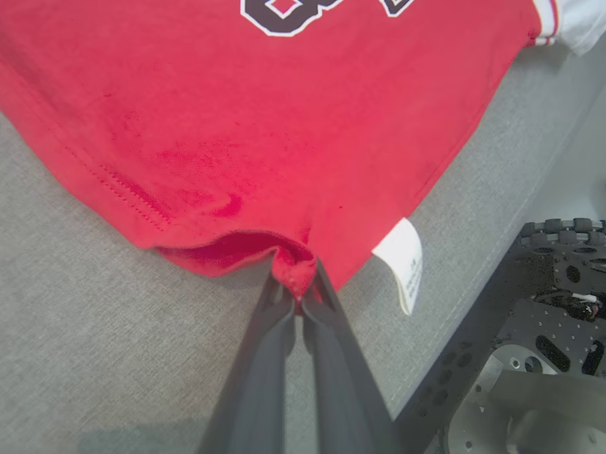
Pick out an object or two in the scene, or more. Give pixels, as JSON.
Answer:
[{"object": "care label", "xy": [404, 261]}]

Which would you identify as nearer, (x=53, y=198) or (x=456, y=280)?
(x=53, y=198)

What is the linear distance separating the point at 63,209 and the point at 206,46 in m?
0.113

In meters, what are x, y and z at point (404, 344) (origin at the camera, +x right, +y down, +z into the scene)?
(0.052, 0.060, 0.161)

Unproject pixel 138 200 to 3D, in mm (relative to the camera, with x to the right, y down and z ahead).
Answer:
(-75, -12, 142)

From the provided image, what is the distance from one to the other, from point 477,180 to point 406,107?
0.065 m

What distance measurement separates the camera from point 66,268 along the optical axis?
0.439ft

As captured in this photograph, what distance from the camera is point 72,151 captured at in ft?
0.463

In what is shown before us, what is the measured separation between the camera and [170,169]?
0.152m

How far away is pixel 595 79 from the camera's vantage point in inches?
10.16

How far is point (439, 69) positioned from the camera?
20.1 cm

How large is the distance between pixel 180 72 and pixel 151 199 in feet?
0.243

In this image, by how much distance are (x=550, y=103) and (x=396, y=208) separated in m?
0.180

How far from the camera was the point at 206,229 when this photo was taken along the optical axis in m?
0.141

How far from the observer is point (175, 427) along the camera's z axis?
128mm

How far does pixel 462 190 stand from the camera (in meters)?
0.192

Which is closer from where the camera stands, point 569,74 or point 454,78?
point 454,78

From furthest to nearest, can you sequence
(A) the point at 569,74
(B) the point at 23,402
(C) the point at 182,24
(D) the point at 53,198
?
(A) the point at 569,74 → (C) the point at 182,24 → (D) the point at 53,198 → (B) the point at 23,402
